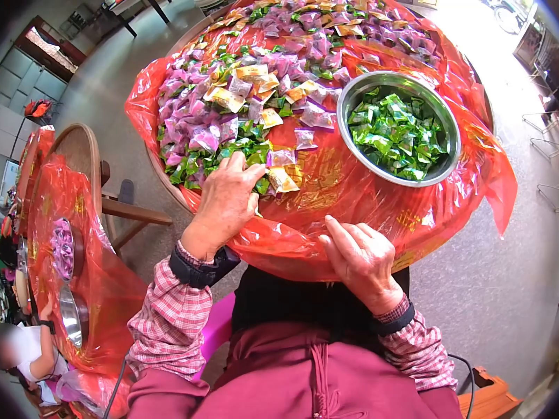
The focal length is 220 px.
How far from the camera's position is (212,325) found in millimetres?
417

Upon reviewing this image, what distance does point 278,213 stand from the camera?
0.339 metres

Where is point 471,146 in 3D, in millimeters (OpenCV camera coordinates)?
(365, -123, 273)

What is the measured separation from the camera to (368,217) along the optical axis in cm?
31.1

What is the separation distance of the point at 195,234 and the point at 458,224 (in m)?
0.393

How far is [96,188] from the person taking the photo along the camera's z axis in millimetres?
433

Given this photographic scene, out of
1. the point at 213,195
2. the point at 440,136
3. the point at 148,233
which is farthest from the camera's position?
the point at 148,233

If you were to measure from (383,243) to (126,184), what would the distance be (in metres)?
1.475

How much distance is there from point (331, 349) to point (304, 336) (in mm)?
56

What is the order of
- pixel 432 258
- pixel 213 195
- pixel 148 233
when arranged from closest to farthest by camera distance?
1. pixel 213 195
2. pixel 432 258
3. pixel 148 233

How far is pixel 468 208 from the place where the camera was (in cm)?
25.0

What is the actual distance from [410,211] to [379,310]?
0.151 m

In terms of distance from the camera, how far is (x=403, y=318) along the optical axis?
23.5 cm

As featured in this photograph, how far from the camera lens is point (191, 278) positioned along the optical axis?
0.223m

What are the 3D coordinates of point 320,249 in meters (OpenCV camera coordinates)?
(0.053, 0.053, 0.272)

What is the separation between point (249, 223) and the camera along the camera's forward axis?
0.308 meters

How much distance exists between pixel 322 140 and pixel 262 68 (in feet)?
0.589

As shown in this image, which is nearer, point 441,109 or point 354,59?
point 441,109

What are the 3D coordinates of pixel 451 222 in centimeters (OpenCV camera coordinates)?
(26.7, 2.0, 25.4)

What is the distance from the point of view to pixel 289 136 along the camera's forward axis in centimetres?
36.6

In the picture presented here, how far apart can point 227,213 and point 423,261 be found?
3.148 feet
